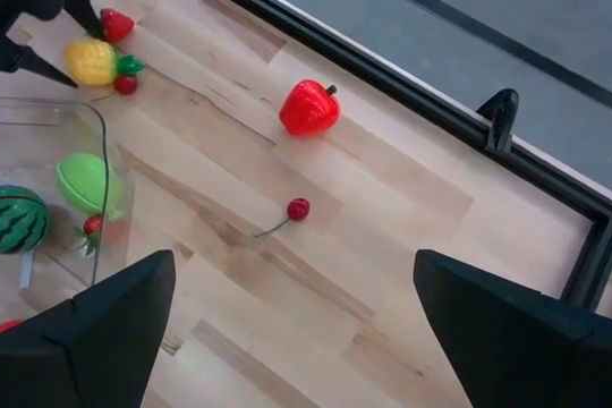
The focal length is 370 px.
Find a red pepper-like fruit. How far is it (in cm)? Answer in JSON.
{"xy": [311, 108], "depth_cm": 36.7}
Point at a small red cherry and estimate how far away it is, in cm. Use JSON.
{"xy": [127, 81], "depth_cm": 40.8}
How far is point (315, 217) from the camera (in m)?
0.382
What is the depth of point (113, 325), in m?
0.070
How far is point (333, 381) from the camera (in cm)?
33.6
